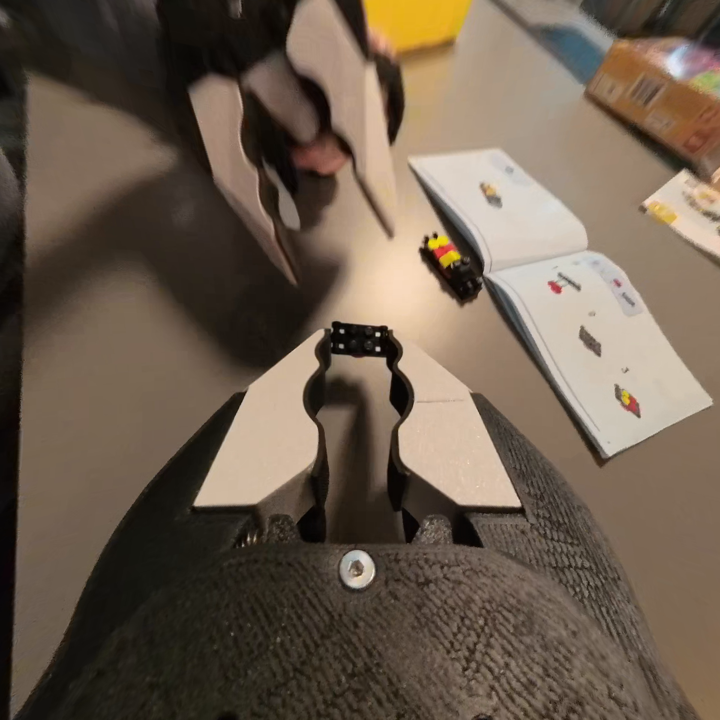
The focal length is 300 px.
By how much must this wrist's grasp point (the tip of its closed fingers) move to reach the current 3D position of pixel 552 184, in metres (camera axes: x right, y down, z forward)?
(0.180, -0.150, 0.128)

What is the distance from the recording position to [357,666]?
0.133 feet

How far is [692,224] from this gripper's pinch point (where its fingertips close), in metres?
0.35

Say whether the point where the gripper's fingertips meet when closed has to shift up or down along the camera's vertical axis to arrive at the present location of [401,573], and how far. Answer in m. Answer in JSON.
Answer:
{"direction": "down", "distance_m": 0.049}

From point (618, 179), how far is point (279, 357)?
1.239ft

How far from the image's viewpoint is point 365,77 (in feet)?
0.40

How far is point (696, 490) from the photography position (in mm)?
171

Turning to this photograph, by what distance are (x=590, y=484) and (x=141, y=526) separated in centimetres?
20.1

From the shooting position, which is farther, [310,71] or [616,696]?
[310,71]

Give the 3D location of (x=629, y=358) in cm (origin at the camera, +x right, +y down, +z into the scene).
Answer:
(18.0, -0.1, 20.1)

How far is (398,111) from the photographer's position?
6.55 inches

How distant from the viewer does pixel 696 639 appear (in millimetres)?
139

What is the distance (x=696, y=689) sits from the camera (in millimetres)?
131

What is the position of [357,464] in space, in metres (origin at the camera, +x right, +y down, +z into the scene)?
(-0.001, 0.052, 0.151)

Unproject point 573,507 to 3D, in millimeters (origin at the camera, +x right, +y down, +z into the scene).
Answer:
(45, 31, 63)

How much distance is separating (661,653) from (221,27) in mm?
339

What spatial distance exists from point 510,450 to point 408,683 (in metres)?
0.05

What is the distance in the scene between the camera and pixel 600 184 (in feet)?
0.96

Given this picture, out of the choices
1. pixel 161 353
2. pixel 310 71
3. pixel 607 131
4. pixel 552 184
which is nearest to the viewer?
pixel 310 71

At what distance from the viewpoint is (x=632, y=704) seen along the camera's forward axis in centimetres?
3.8

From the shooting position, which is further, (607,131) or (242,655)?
(607,131)

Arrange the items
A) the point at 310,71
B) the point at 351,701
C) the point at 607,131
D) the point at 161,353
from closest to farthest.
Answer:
the point at 351,701
the point at 310,71
the point at 161,353
the point at 607,131

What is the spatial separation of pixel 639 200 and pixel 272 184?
0.35 meters

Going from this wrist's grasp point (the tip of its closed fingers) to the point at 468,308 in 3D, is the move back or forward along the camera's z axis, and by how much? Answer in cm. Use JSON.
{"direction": "forward", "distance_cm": 5.1}

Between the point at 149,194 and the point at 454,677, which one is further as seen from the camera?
the point at 149,194

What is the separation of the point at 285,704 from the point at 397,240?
228 mm

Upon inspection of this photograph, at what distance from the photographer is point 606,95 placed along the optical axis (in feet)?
1.17
